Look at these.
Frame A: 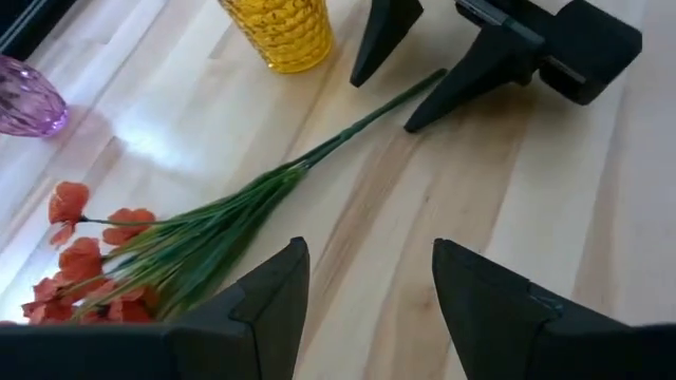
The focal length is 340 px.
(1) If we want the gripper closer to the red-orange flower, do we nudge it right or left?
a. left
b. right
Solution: a
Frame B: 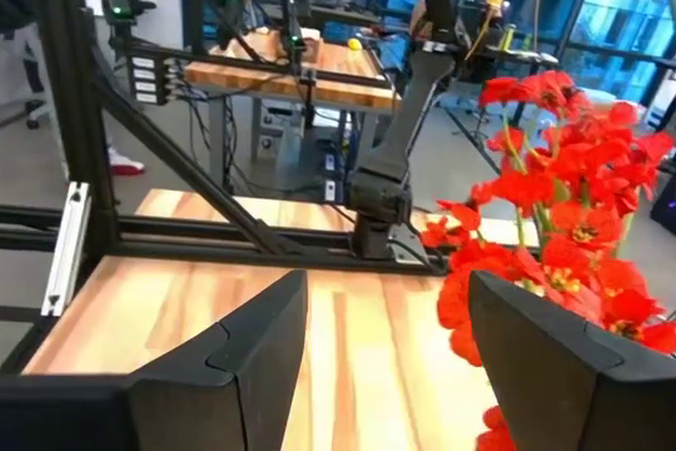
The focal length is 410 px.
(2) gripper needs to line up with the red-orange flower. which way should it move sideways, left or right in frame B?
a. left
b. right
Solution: b
